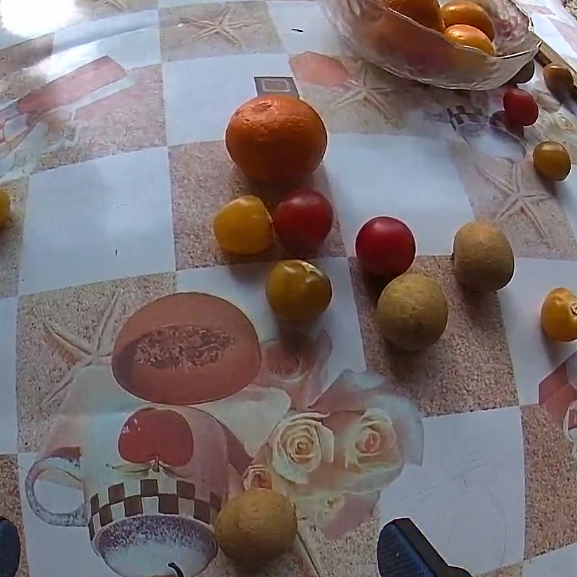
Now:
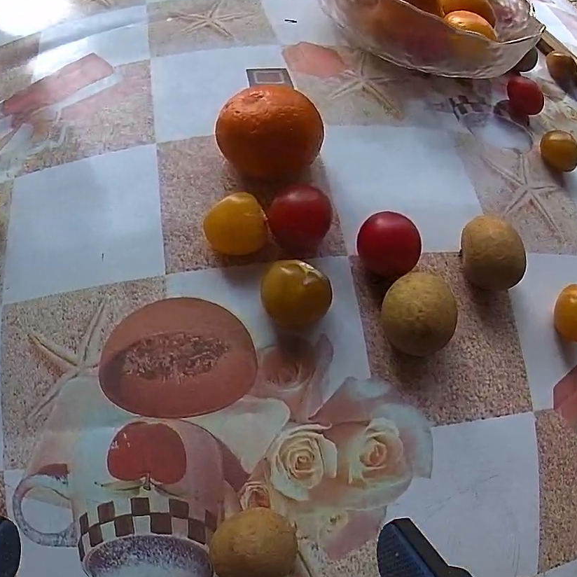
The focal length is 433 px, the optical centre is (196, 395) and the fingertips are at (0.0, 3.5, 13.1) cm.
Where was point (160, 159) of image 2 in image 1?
[171, 161]
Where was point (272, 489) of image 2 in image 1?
[273, 473]
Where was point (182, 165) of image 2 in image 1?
[192, 167]
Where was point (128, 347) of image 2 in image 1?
[140, 338]
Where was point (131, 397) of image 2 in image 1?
[142, 384]
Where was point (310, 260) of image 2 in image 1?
[312, 260]
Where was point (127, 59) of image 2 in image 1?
[140, 63]
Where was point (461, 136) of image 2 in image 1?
[457, 146]
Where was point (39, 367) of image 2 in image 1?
[54, 355]
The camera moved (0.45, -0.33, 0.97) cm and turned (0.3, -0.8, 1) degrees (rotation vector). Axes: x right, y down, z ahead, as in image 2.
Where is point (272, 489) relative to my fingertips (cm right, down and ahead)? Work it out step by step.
Match in image 1: (273, 473)
Lens distortion: too large to triangulate
Depth ~ 13.3 cm
Right of the camera = (x - centre x) * depth / focal length = (272 - 196) * 13.3 / 433 = 2.3 cm
Down from the camera = (y - centre y) * depth / focal length = (489 - 395) * 13.3 / 433 = 2.9 cm
Offset = (right, down, depth) - fingertips = (2.3, 2.9, 13.3) - (0.0, 3.5, 13.1) = (2.3, -0.6, 0.2) cm
Would closing now pinch that exact spot? maybe
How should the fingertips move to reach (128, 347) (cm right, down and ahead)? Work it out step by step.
Match in image 1: (140, 338)
Lens distortion: small
With the camera's turn undone = (140, 338) rotated by (-0.3, 0.8, -1) degrees = (145, 341)
Disparity in x = 145 - 128 = 17 px
Pixels from centre = 145 - 196 = -51 px
Depth = (focal length * move right - pixels from centre * move ahead) / disparity = (433 * 0.45 - (-51) * 0.97) / 17 = (194.85 - (-49.47)) / 17 = 244.32 / 17 = 14.4 cm
Right of the camera = (x - centre x) * depth / focal length = (128 - 196) * 14.4 / 433 = -2.3 cm
Down from the camera = (y - centre y) * depth / focal length = (347 - 395) * 14.4 / 433 = -1.6 cm
Offset = (right, down, depth) - fingertips = (-2.3, -1.6, 14.4) - (0.0, 3.5, 13.1) = (-2.3, -5.1, 1.3) cm
Would closing now pinch that exact spot? no
